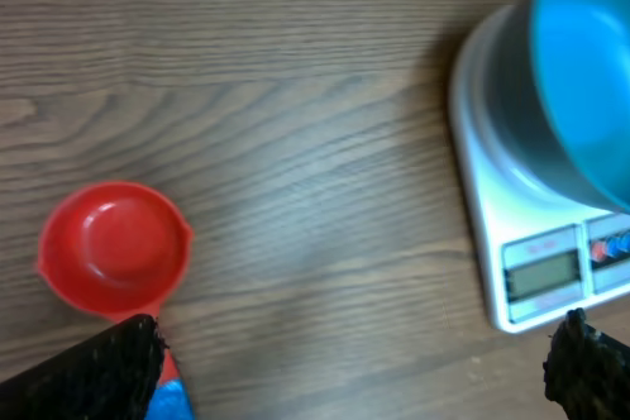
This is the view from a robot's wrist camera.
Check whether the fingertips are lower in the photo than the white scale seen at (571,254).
Yes.

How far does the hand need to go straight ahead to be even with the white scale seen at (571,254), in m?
0.166 meters.

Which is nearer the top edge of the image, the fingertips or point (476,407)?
The fingertips.

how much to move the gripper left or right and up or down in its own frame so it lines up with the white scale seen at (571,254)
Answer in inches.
5.7 inches to the right, then 3.6 inches down.

